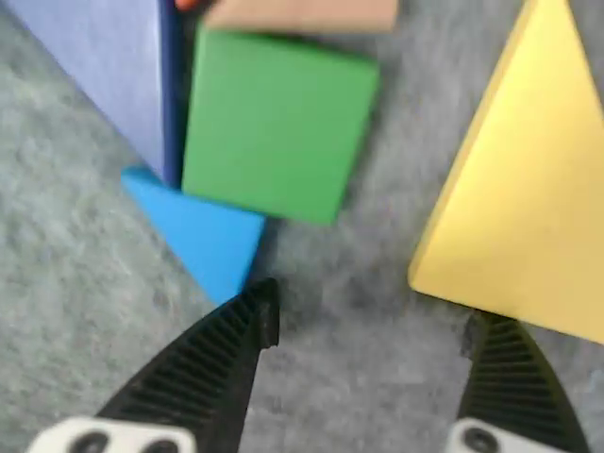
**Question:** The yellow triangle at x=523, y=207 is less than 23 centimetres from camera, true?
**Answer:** Yes

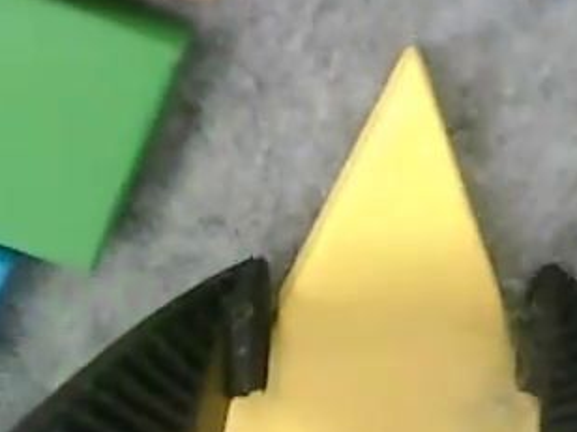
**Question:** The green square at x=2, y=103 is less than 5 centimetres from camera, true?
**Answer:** No

